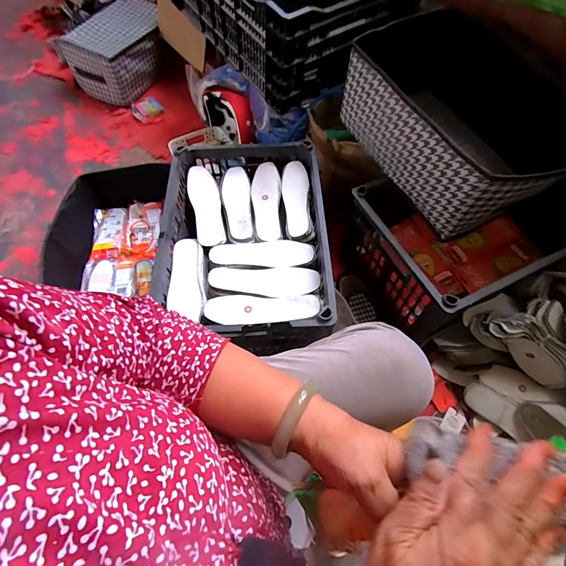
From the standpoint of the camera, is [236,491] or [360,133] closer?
[236,491]

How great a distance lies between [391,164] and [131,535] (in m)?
0.750

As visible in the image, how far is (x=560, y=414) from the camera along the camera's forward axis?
723 millimetres

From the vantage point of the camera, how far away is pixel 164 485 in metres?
0.204

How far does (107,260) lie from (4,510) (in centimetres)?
90.5

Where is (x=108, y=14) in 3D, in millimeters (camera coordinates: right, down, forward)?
(-760, -1171, 1479)

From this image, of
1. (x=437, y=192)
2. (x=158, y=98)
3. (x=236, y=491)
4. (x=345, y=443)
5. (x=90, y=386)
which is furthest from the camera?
(x=158, y=98)

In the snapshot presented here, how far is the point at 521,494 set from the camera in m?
0.208

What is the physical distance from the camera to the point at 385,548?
20.5 cm

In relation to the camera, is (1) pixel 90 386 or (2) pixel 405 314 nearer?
(1) pixel 90 386

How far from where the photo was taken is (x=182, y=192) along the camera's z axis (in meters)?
0.844

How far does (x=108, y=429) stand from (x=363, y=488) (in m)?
0.172

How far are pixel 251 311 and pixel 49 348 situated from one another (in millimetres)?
465

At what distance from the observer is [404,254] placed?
2.378 feet

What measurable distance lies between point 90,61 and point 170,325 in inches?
60.32

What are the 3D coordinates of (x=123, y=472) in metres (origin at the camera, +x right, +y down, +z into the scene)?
(-0.090, 0.107, 0.192)

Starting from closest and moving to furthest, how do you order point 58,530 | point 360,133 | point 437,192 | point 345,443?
1. point 58,530
2. point 345,443
3. point 437,192
4. point 360,133

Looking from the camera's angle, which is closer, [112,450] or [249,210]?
[112,450]

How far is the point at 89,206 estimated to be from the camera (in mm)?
1006

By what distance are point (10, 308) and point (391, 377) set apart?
0.357 metres

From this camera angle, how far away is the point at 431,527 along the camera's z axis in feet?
0.667

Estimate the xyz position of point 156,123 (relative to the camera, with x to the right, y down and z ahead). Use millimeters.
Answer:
(-516, -647, 1380)

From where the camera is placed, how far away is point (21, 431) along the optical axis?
0.527 ft
